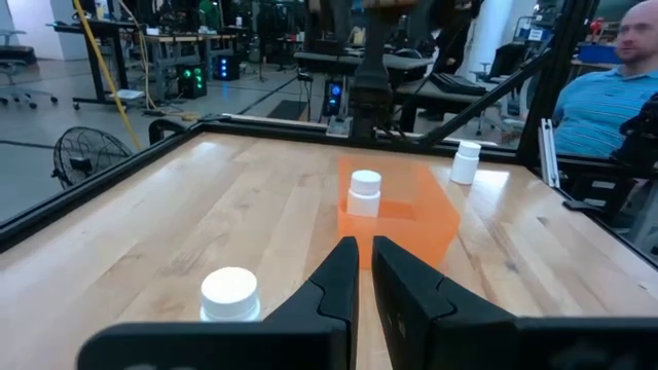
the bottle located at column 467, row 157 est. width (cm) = 4.2
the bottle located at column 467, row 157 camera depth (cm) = 58.4
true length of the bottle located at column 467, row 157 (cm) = 7.6
